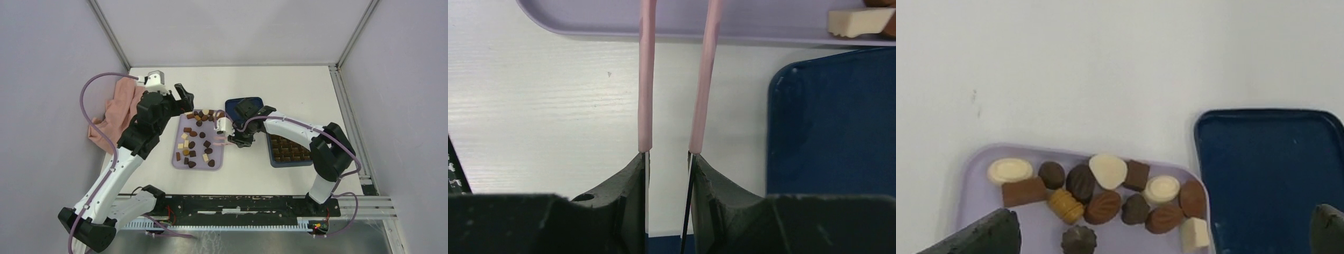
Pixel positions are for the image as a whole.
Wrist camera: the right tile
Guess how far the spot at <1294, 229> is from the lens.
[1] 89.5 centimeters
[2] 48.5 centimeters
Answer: [2] 48.5 centimeters
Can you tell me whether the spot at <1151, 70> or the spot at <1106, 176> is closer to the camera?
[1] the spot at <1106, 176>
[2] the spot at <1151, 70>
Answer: [1] the spot at <1106, 176>
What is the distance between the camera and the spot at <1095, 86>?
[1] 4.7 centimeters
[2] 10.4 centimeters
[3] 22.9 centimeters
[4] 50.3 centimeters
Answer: [4] 50.3 centimeters
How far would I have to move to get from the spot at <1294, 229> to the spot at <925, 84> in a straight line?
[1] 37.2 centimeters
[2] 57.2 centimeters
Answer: [1] 37.2 centimeters
